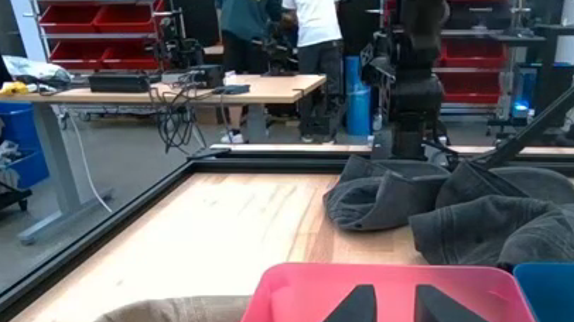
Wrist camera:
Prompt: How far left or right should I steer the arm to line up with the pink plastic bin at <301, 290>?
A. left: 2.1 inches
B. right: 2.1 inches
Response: A

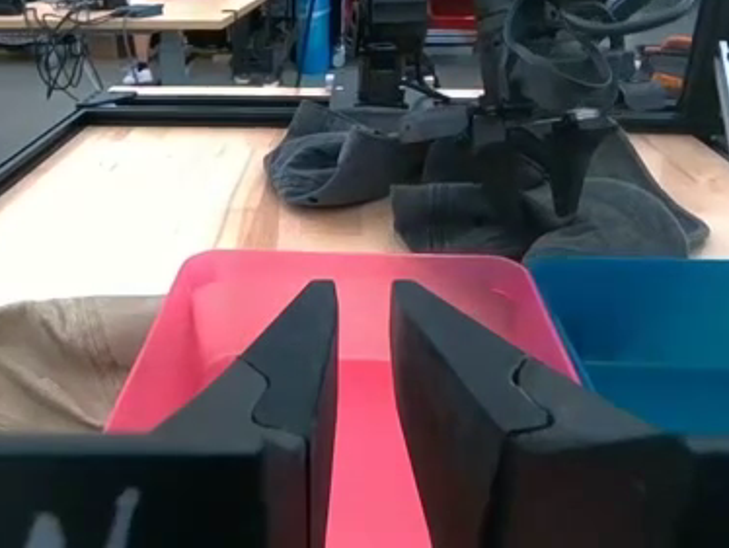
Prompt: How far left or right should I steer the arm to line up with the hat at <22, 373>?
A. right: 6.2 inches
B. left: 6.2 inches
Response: B

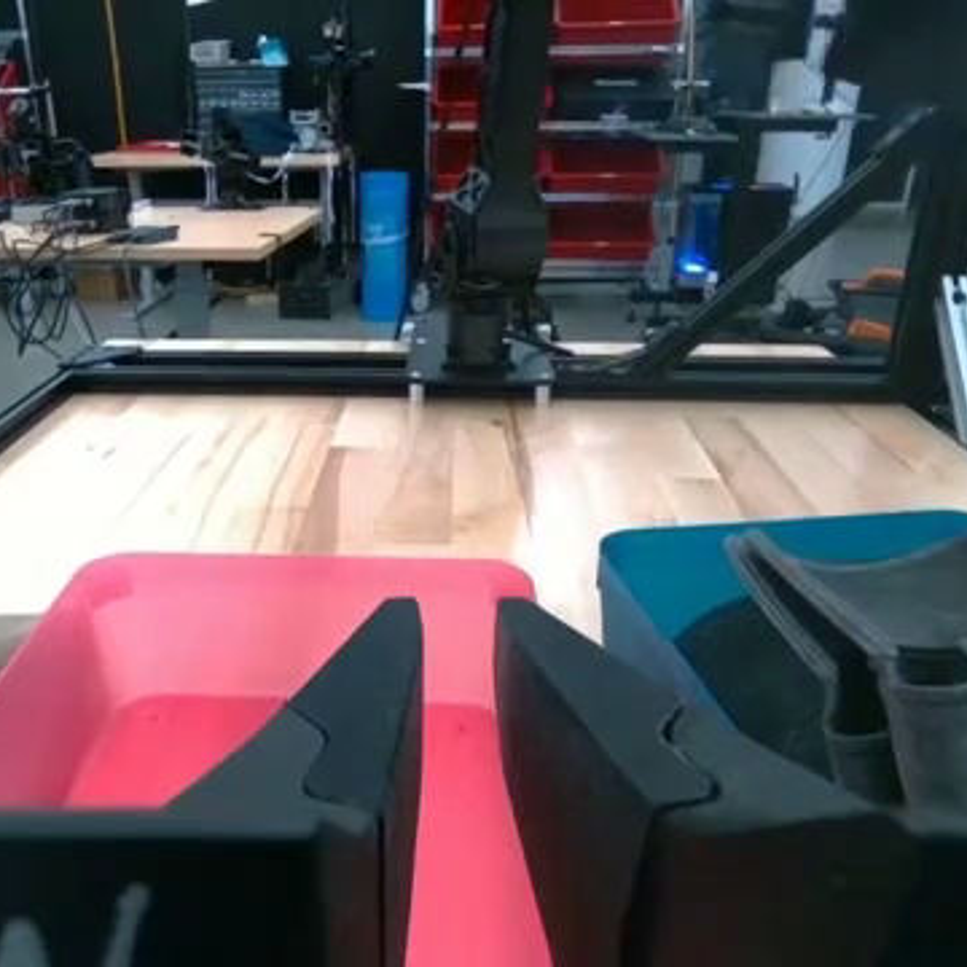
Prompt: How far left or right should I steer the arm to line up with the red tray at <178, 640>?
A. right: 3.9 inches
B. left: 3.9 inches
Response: B

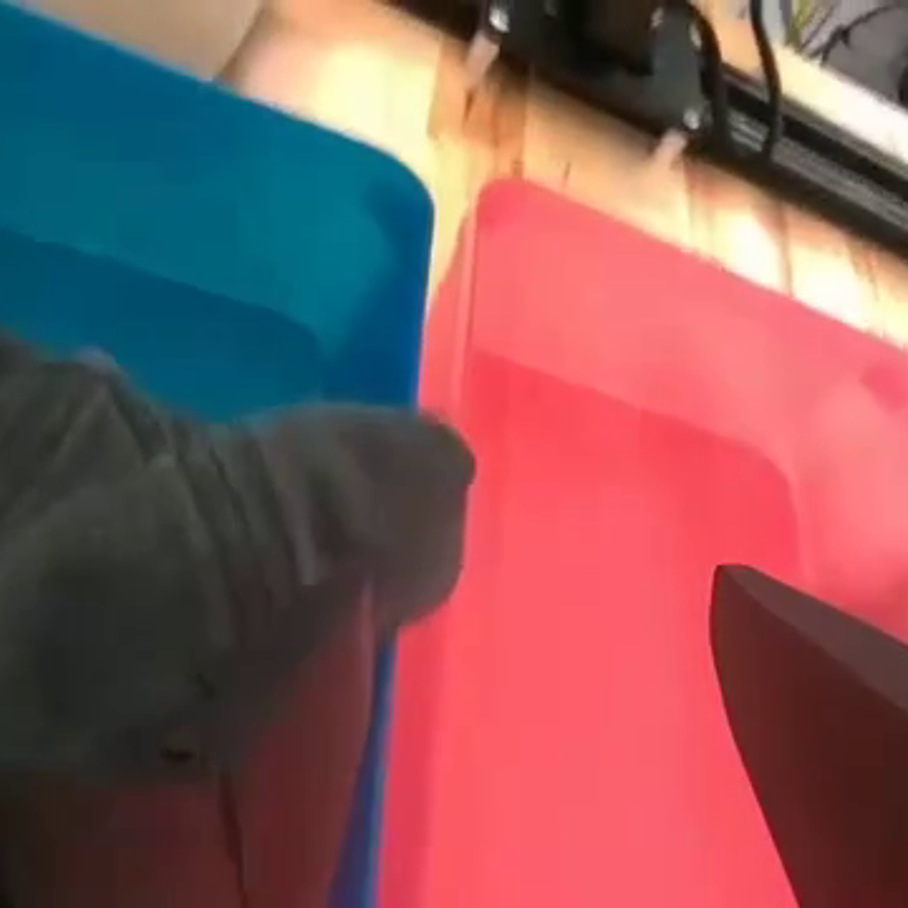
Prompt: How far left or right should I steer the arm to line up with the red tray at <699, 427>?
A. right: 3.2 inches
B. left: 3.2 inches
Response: A

